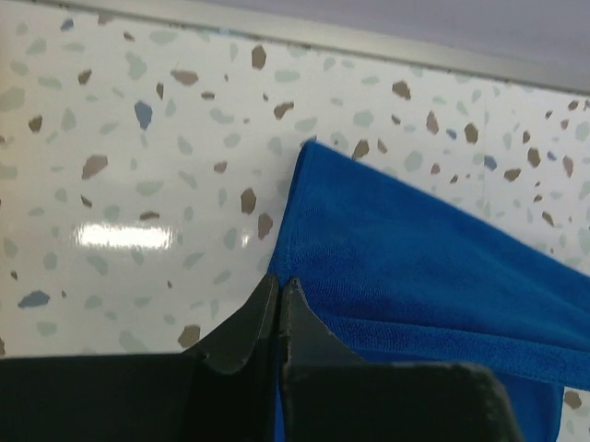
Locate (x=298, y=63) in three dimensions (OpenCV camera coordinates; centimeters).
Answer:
(-0.2, -13.5, 30.1)

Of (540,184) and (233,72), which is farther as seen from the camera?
(540,184)

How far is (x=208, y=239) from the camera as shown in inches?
10.95

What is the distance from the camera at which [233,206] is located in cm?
28.3

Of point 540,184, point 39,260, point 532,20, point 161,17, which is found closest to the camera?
point 39,260

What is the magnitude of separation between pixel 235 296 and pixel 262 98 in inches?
6.33

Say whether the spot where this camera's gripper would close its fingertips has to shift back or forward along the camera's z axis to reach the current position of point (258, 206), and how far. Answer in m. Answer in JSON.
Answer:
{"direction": "forward", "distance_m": 0.139}

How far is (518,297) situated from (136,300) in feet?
1.008

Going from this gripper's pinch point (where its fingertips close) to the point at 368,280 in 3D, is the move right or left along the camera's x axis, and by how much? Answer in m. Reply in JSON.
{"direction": "right", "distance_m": 0.057}

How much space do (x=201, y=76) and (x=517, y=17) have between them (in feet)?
0.898

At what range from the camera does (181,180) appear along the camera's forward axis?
0.907 feet

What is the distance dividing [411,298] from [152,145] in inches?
8.99

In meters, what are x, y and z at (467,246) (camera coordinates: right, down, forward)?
(0.142, 0.019, 0.305)

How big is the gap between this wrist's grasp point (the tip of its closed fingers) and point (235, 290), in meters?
0.141

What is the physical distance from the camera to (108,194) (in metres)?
0.265

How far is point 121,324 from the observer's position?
0.262 meters

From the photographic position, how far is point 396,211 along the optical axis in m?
0.295

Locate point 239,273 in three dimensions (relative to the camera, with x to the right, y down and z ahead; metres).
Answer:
(-0.048, 0.039, 0.281)

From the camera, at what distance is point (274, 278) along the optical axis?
0.140 metres

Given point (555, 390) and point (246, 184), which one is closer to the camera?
point (246, 184)

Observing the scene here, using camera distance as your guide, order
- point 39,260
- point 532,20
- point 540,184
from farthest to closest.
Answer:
point 540,184 > point 532,20 > point 39,260

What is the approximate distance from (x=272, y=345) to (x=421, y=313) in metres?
0.210

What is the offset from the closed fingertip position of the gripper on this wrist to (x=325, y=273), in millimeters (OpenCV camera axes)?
(26, 11, 108)

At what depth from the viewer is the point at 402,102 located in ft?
1.045

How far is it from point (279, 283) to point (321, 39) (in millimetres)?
255

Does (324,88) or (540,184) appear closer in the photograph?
(324,88)

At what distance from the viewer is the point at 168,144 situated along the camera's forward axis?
27.6 centimetres
